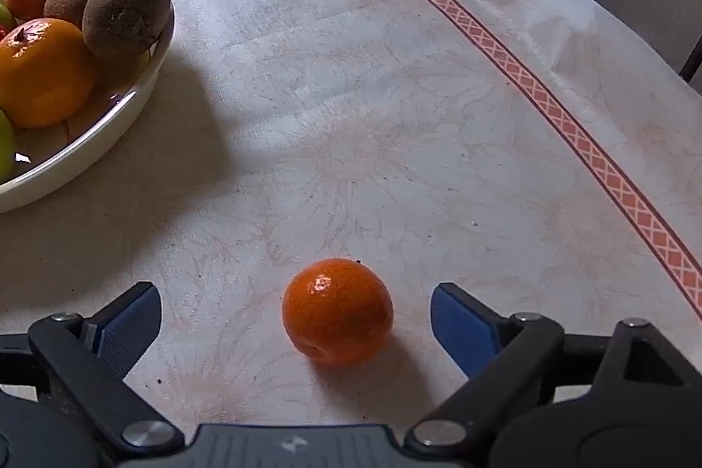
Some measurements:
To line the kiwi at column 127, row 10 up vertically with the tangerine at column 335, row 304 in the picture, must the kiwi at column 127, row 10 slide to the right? Yes.
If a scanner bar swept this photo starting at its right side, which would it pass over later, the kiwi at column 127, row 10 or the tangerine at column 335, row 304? The kiwi.
